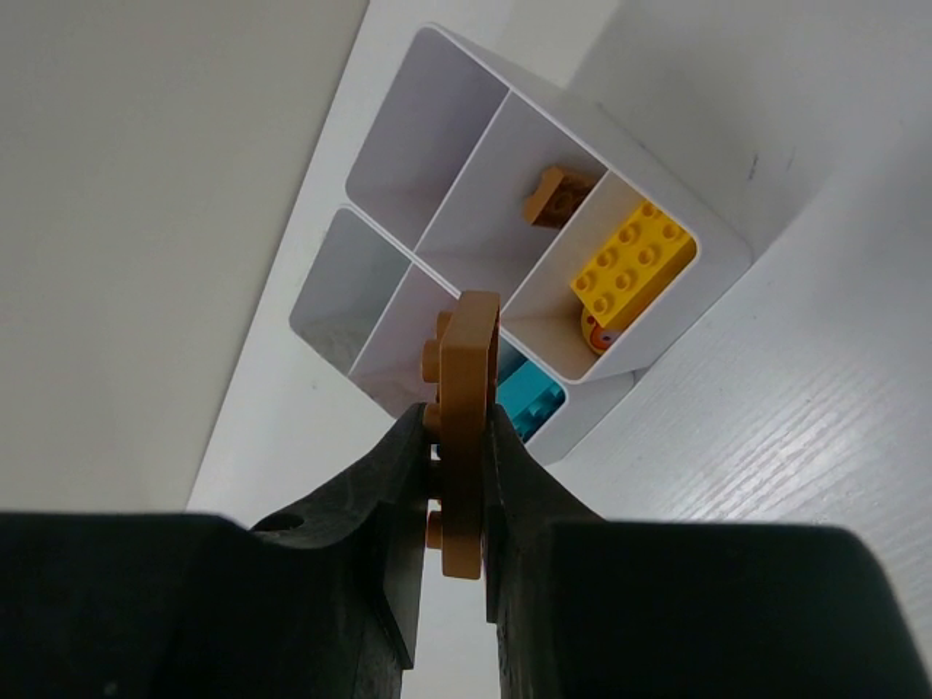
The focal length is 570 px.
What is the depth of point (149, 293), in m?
0.571
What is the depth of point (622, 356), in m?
0.283
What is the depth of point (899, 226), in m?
0.245
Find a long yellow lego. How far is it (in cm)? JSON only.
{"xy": [648, 251], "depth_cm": 26.5}
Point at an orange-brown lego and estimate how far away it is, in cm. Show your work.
Pixel: (564, 188)
Opposite edges: (541, 225), (573, 171)
Size in pixels = sqrt((573 - 541)^2 + (225 - 171)^2) = 63 px
Actual size: about 3.4 cm
Depth = focal length * actual size / size in pixels = 570 * 3.4 / 63 = 30.8 cm
